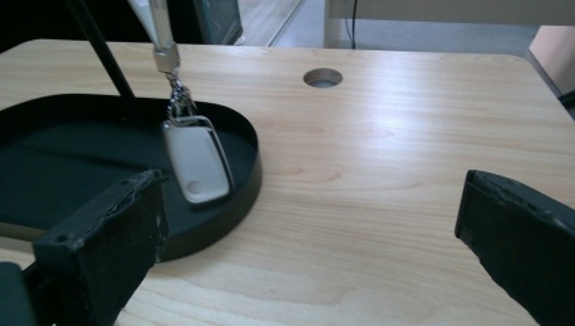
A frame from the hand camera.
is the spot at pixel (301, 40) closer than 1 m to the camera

No.

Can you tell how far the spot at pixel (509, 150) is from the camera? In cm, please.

25.9 cm.

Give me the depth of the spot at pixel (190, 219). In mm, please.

227 mm.

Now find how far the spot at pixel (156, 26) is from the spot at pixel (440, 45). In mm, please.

2123 mm.

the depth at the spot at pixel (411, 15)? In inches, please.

53.2 in.

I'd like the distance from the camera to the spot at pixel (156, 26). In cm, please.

17.1 cm.

